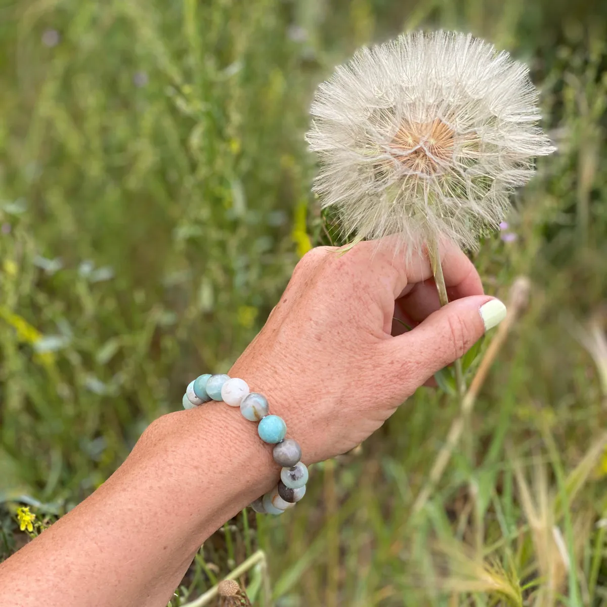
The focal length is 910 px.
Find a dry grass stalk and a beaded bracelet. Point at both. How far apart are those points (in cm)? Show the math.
Dry grass stalk: at (473, 389), depth ≈ 56.4 cm
Beaded bracelet: at (264, 431), depth ≈ 38.4 cm
Gap across the image ≈ 12.2 cm
Depth gap = 56.4 - 38.4 = 18.0 cm
Straight-line distance = √(gap across the image² + depth gap²) = √(12.2² + 18.0²) = 21.7 cm
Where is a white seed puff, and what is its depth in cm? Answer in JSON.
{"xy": [426, 139], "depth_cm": 38.2}
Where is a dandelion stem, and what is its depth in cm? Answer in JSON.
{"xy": [444, 301], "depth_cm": 42.5}
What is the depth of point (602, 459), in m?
0.573
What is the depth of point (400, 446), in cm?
67.3
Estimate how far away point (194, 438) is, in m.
0.391
